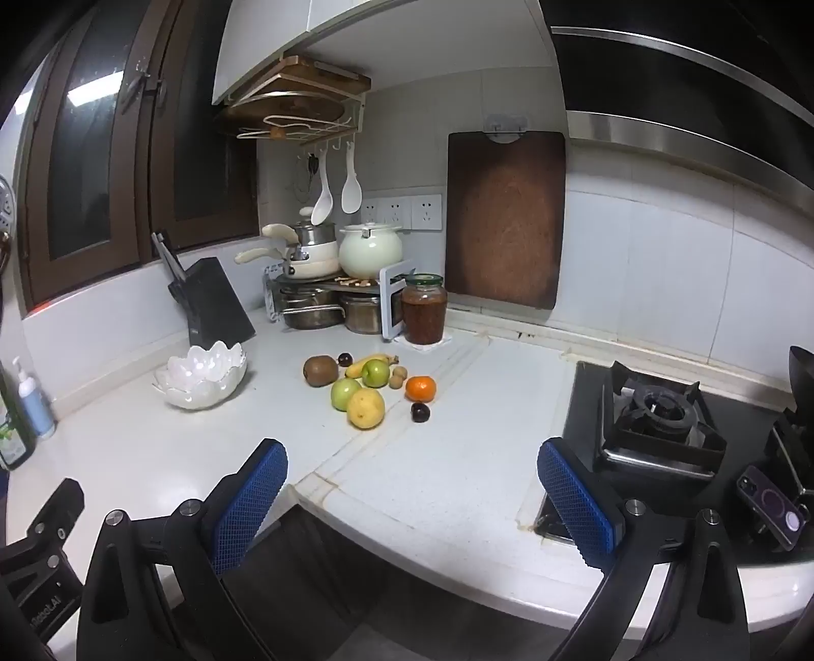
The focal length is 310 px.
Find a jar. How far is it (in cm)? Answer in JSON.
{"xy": [422, 297], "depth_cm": 65.1}
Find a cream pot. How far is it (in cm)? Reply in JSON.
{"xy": [371, 246], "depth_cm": 68.0}
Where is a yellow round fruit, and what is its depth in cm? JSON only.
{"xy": [366, 404], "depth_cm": 41.2}
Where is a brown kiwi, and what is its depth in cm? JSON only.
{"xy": [320, 370], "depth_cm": 52.3}
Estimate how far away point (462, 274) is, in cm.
71.2
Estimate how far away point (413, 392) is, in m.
0.480
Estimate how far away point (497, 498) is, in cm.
31.4
